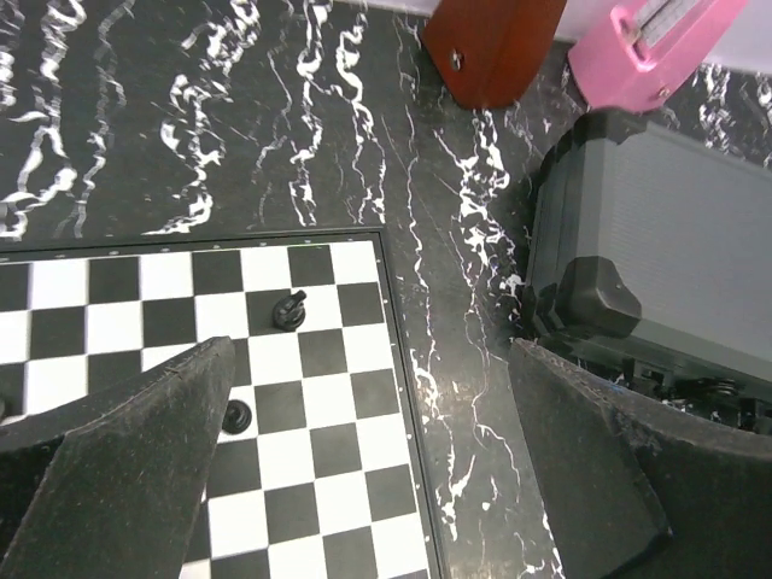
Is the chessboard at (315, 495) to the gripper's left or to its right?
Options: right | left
left
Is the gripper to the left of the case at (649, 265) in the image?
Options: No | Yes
Yes
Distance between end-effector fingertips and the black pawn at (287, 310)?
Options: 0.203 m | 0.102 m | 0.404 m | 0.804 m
0.203 m
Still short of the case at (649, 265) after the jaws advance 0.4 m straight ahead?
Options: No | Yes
No
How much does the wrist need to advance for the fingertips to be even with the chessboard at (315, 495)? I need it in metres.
0.020 m.
